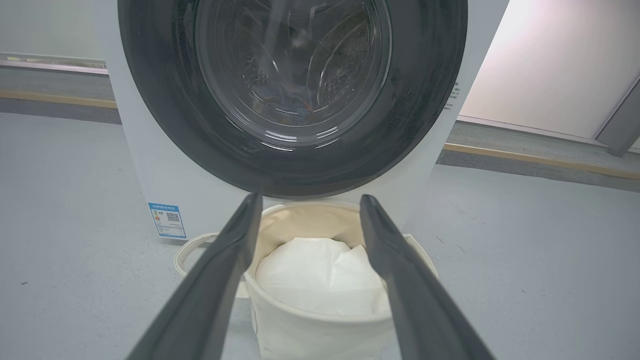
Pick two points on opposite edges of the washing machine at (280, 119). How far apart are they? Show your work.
Actual size: about 59.5 cm
Edges: (121, 119), (455, 119)
Apparent size = 455 - 121 = 334 px
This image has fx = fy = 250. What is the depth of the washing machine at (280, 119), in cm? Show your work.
Depth = focal length * actual size / apparent size = 250 * 59.5 / 334 = 44.5 cm
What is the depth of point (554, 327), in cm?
59.4
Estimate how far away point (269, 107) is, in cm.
45.2
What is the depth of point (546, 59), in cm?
130.0
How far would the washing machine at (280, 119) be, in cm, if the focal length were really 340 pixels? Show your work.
Depth = focal length * actual size / apparent size = 340 * 59.5 / 334 = 60.6 cm
